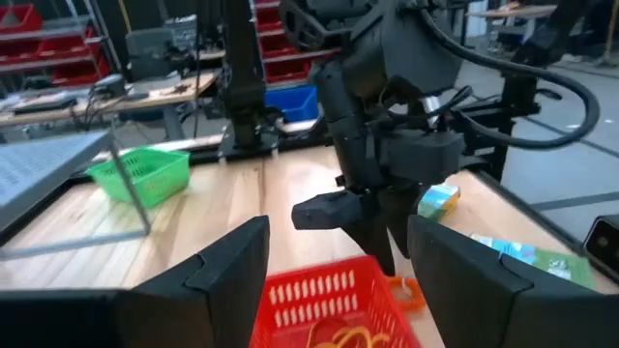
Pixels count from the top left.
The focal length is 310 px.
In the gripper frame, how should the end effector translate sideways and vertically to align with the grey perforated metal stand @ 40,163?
276 millimetres left, then 36 millimetres down

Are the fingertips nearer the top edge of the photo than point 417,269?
yes

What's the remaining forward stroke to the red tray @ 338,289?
132 millimetres

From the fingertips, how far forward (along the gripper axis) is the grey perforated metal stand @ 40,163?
190 millimetres

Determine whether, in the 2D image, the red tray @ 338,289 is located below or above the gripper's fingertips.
below

